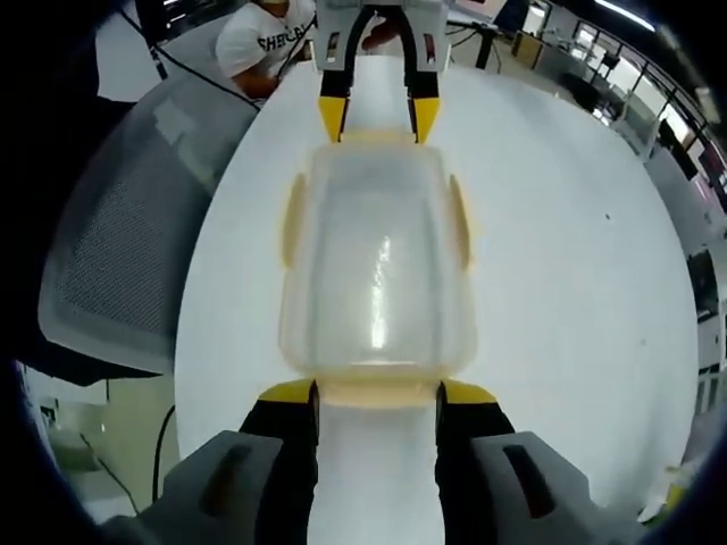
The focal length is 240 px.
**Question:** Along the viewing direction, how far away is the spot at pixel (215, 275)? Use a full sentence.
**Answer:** The spot at pixel (215, 275) sits 0.211 metres from the camera.

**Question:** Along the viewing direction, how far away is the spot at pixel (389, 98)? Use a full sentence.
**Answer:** The spot at pixel (389, 98) sits 0.317 metres from the camera.

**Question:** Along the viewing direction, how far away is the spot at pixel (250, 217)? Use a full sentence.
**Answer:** The spot at pixel (250, 217) sits 0.234 metres from the camera.

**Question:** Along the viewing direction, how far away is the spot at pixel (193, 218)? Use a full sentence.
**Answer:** The spot at pixel (193, 218) sits 0.251 metres from the camera.

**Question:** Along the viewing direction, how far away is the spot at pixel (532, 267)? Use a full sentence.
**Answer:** The spot at pixel (532, 267) sits 0.209 metres from the camera.

